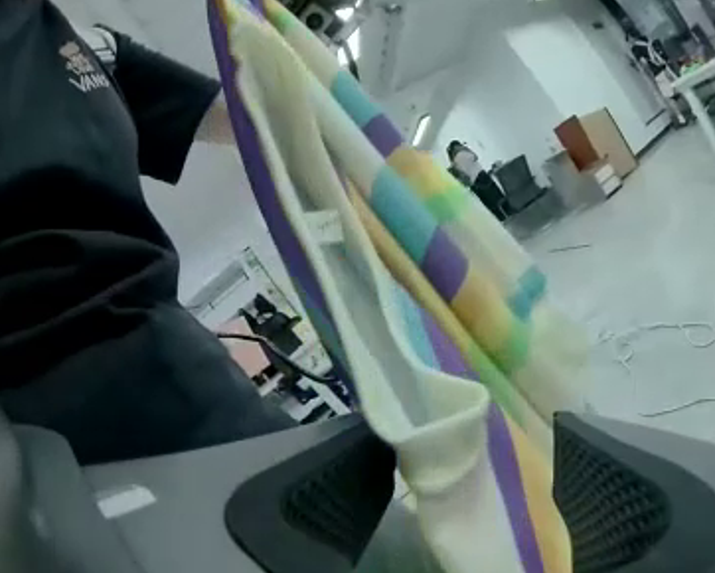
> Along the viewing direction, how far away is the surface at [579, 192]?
~107.0 in
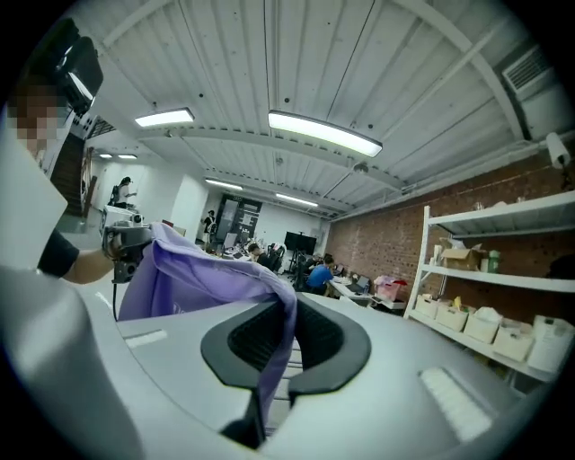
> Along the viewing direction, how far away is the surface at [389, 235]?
~86.3 in
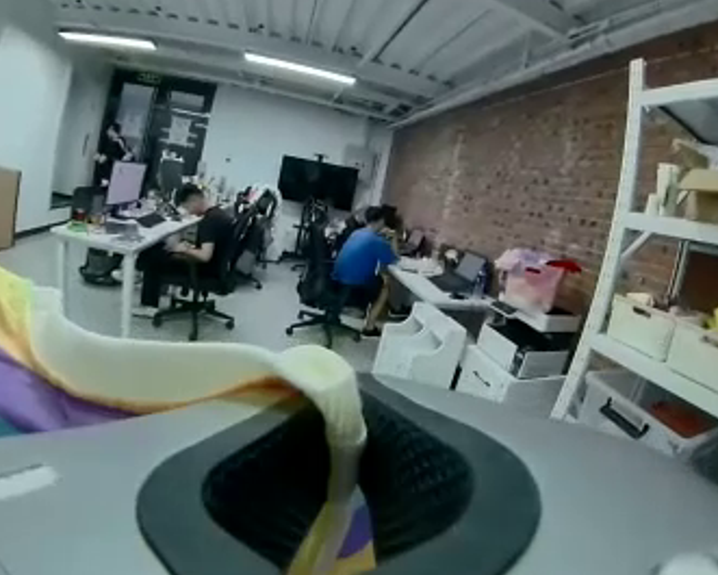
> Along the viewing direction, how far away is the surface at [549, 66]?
~69.5 in
